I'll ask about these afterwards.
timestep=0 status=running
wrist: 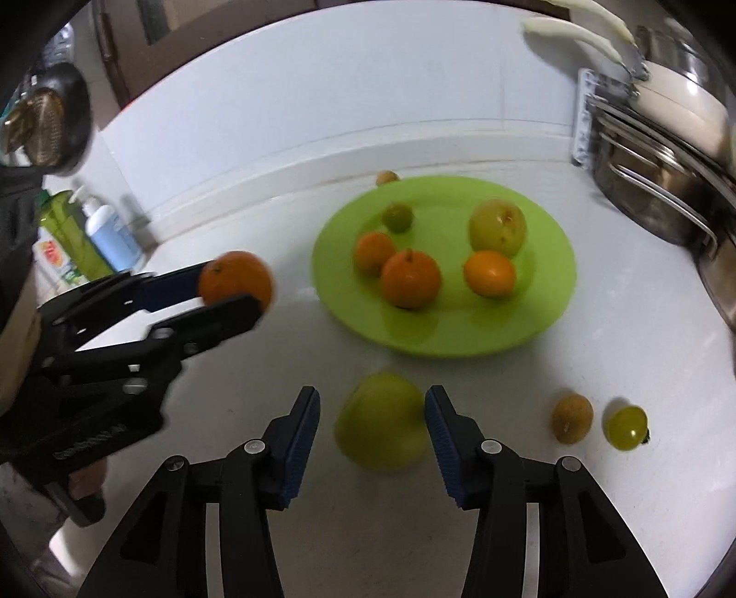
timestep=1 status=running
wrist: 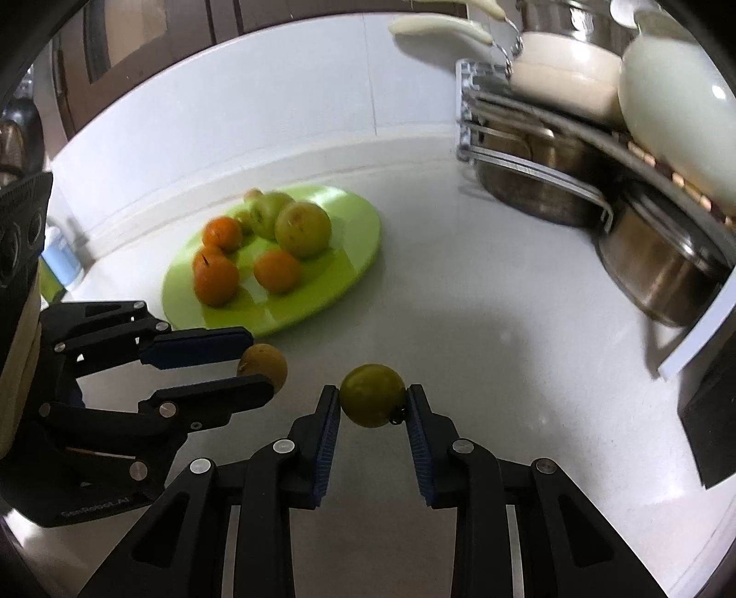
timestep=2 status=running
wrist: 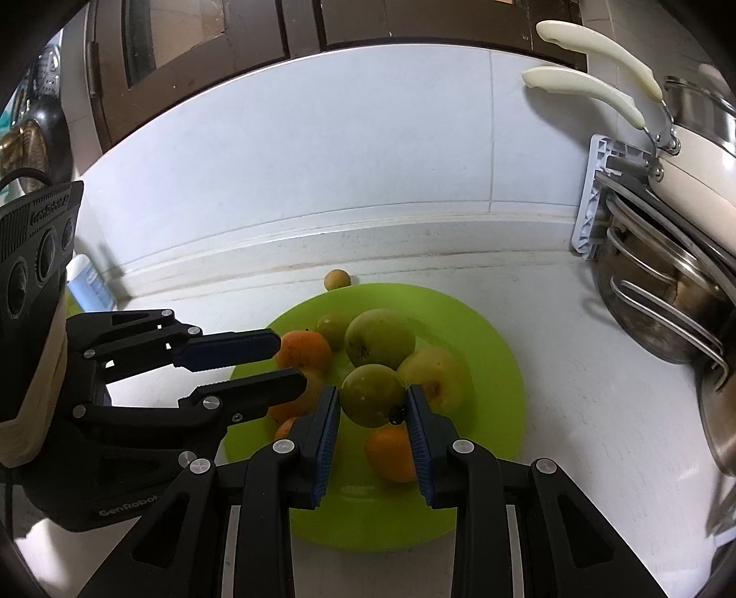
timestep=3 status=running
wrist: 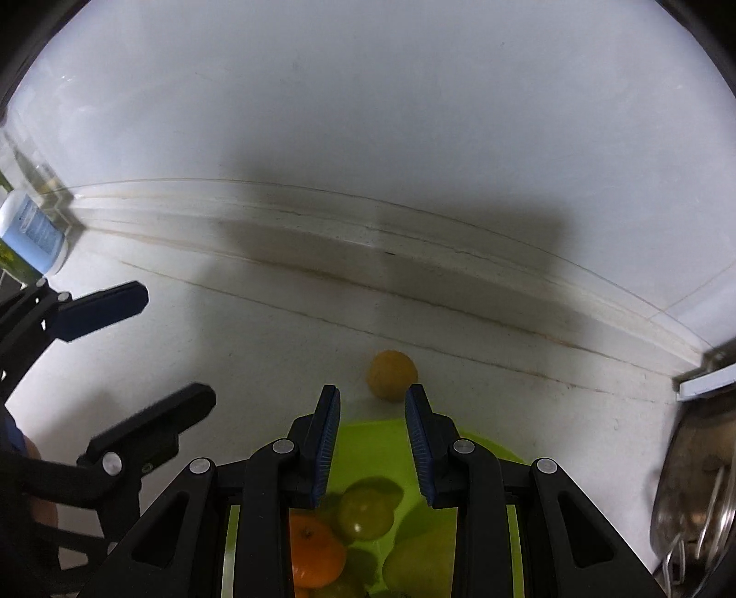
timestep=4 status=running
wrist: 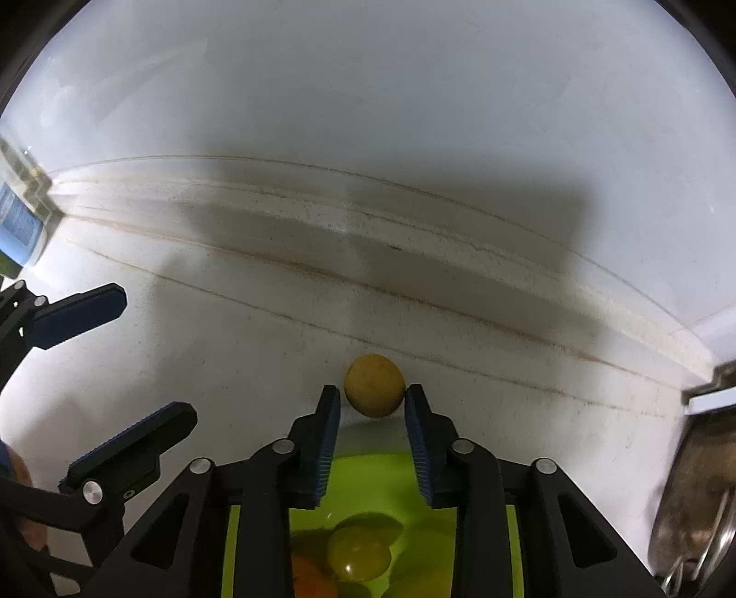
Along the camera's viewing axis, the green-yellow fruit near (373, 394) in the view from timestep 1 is 10.8 cm out.
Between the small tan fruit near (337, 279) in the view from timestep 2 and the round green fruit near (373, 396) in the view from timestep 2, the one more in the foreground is the round green fruit.
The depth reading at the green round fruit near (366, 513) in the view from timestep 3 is 11.0 cm.
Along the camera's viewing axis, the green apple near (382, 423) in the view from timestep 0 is 11.0 cm out.
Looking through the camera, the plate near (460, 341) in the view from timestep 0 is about 16.3 cm away.
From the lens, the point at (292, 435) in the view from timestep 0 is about 8.4 cm away.
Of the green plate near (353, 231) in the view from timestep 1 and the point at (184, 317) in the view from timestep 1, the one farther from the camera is the green plate near (353, 231) in the view from timestep 1.
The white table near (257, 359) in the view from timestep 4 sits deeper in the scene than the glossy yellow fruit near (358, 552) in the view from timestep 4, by 4.6 cm.
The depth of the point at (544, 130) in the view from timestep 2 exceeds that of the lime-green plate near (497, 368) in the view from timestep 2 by 3.5 cm.
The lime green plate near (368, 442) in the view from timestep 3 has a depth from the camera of 12.8 cm.
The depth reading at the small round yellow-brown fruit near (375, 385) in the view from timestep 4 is 10.8 cm.
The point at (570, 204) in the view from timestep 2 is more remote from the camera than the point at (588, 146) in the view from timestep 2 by 6.0 cm.
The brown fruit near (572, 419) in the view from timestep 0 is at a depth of 11.4 cm.
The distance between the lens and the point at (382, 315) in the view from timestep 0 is 18.7 cm.
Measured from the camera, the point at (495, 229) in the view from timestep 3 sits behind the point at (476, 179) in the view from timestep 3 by 2.2 cm.
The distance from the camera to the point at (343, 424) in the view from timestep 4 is 12.6 cm.
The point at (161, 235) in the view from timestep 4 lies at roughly 14.8 cm from the camera.
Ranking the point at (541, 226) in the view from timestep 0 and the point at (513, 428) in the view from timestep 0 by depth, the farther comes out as the point at (541, 226) in the view from timestep 0.
